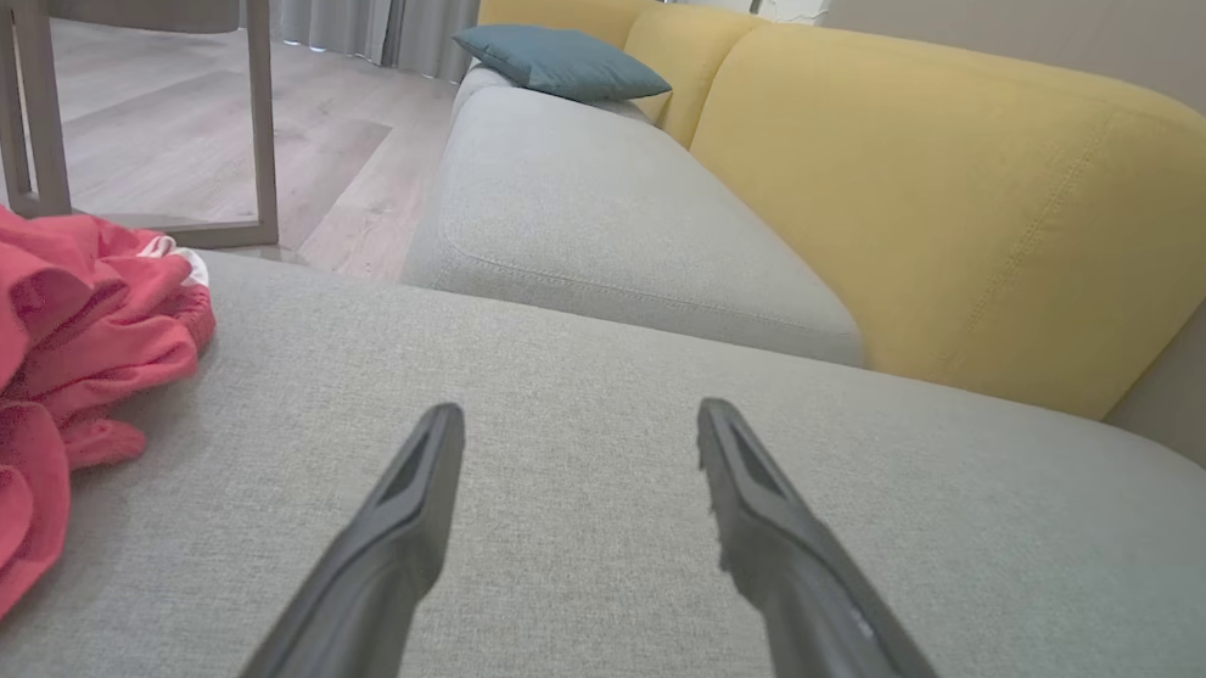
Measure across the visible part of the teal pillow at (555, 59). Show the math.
True span ≈ 65.6 cm
Edge pixels: (456, 35), (669, 88)
Span in the image = sqrt((669 - 456)^2 + (88 - 35)^2) = 219 px
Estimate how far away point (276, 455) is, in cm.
26.6
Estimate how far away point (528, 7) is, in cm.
258.1
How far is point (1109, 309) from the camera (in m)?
0.65
